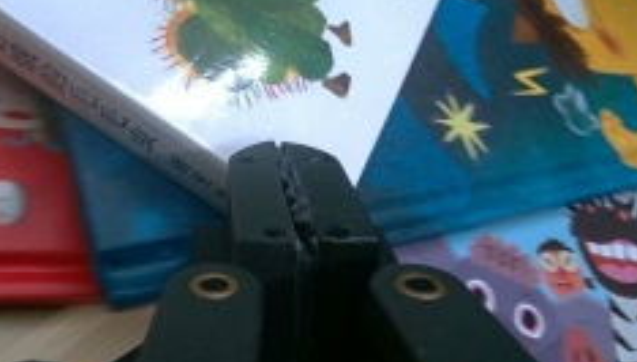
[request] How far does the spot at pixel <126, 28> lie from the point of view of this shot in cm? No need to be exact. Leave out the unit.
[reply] 10
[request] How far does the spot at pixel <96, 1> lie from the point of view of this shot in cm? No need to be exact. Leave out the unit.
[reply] 10
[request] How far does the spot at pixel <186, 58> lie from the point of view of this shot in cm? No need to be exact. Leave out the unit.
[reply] 11
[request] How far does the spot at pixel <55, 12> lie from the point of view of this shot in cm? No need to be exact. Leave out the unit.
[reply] 10
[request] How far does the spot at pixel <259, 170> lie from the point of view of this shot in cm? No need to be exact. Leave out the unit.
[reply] 10
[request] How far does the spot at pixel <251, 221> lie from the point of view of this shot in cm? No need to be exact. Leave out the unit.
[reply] 8
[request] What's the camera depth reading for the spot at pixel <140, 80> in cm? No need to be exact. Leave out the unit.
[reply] 10
